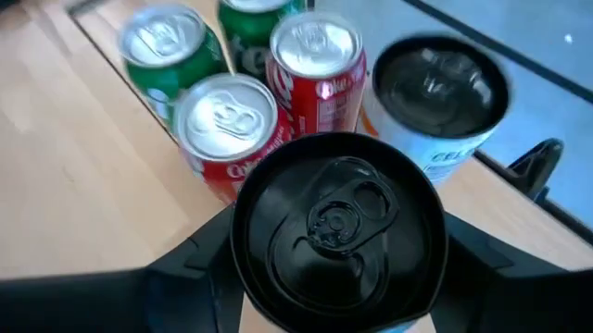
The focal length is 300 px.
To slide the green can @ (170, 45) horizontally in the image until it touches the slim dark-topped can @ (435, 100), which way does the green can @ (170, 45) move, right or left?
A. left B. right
B

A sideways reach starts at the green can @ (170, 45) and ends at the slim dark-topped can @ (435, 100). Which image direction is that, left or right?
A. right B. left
A

